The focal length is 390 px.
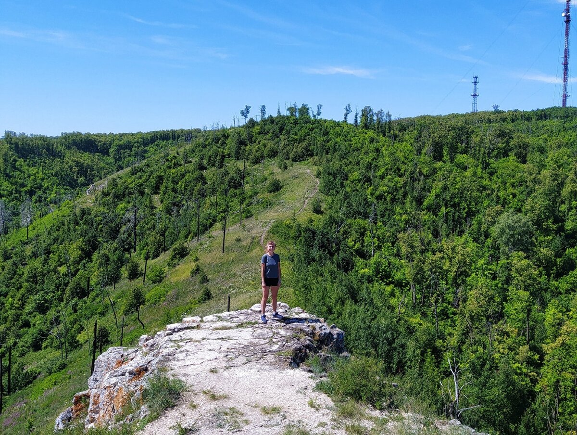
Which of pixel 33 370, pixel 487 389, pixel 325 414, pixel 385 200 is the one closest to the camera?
pixel 325 414

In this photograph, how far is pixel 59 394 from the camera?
44188mm

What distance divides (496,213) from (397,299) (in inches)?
1389

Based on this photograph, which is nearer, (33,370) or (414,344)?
(414,344)

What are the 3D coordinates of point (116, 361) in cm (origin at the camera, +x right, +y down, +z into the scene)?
(-695, 580, 1593)

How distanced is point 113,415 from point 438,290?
54830mm

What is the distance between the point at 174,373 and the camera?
12.3 meters

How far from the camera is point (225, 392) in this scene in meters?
11.2

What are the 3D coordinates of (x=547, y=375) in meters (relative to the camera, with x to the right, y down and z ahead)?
(28.70, 17.48, 43.59)

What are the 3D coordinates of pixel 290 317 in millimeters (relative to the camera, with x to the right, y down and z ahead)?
(71, 4203, 16516)

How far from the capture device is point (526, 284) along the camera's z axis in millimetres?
57469

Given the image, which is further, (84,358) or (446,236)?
(446,236)

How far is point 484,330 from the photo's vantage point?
50344 mm

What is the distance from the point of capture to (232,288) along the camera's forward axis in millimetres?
43688

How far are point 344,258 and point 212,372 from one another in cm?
4640

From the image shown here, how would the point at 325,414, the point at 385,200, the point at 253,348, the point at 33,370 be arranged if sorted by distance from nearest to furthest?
the point at 325,414 < the point at 253,348 < the point at 33,370 < the point at 385,200

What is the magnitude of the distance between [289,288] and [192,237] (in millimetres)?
41917

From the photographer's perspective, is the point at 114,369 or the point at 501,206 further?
the point at 501,206

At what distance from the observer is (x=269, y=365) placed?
12797 mm

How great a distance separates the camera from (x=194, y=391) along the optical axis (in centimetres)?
1125

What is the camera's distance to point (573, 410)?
140ft

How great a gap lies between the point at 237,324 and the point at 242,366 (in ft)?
11.9

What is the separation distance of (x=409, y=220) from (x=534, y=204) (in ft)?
86.1
